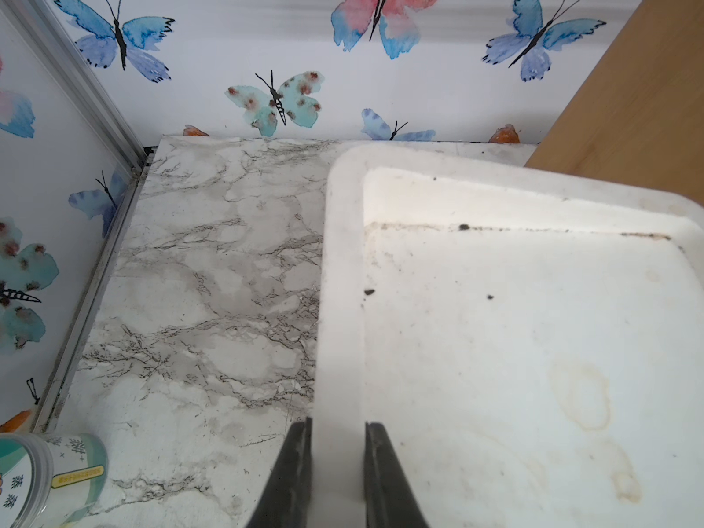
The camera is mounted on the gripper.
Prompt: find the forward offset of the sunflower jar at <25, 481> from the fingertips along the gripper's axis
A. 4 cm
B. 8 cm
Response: B

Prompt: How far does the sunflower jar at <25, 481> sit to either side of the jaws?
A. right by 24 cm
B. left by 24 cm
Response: B

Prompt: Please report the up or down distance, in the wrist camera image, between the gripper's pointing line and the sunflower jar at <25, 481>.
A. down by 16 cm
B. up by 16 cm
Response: A

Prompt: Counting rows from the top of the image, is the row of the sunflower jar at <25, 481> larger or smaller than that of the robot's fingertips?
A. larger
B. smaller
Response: A

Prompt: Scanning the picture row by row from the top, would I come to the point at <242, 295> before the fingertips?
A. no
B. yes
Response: B

